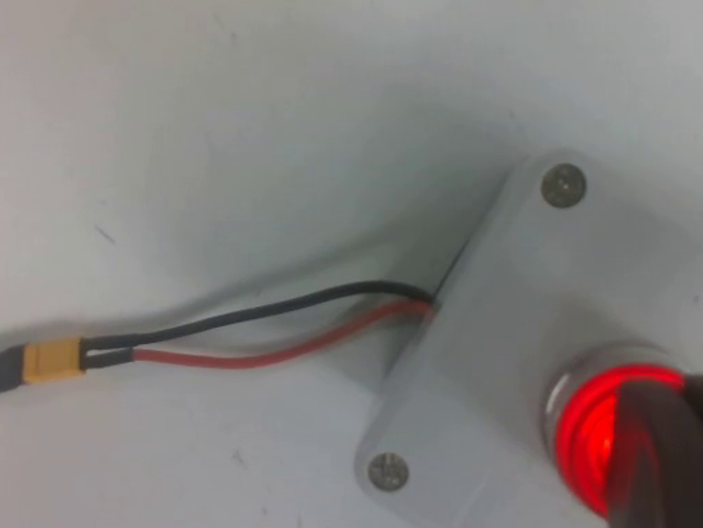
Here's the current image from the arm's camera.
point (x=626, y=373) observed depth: 12.9 centimeters
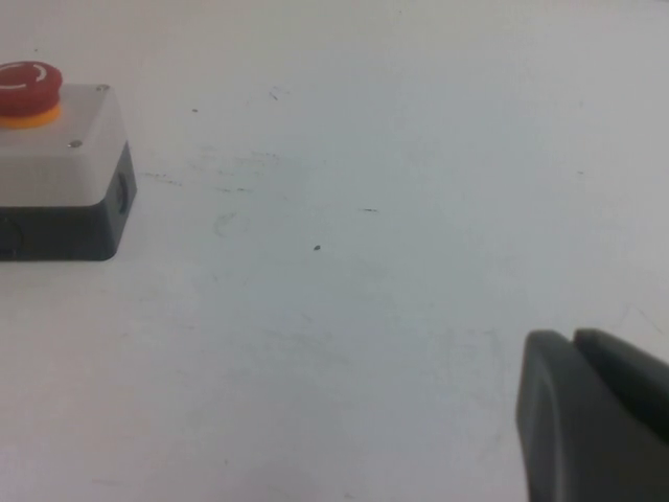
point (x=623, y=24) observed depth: 64.1 centimeters
